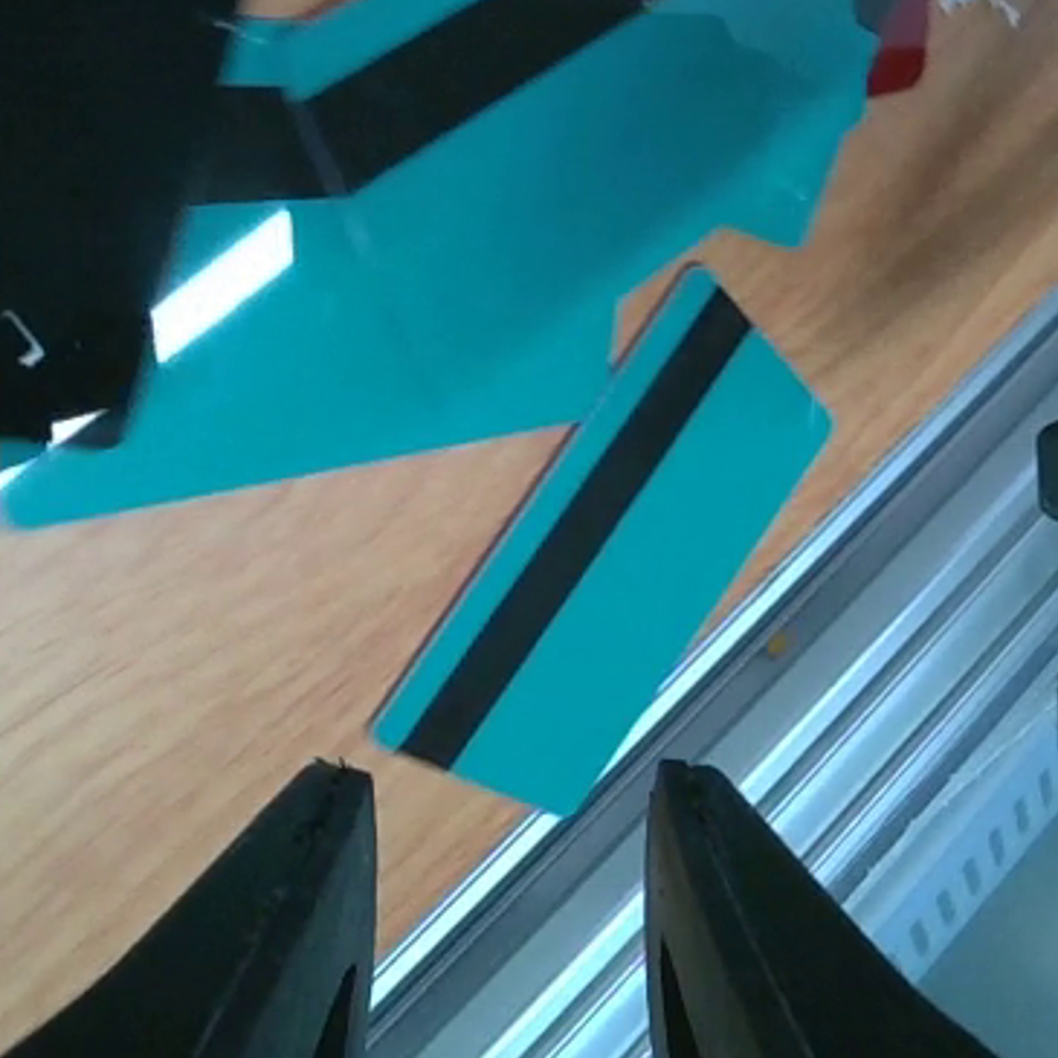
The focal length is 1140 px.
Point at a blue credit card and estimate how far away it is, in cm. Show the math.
Pixel: (624, 546)
Edges: (467, 776), (765, 341)
Size in pixels = √((765 − 467)² + (776 − 341)²) = 527 px
Actual size ≈ 8.5 cm
Depth = focal length × actual size ÷ size in pixels = 1140 × 8.5 ÷ 527 = 18.4 cm
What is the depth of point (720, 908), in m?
0.071
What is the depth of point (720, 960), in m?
0.069
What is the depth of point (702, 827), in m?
0.080
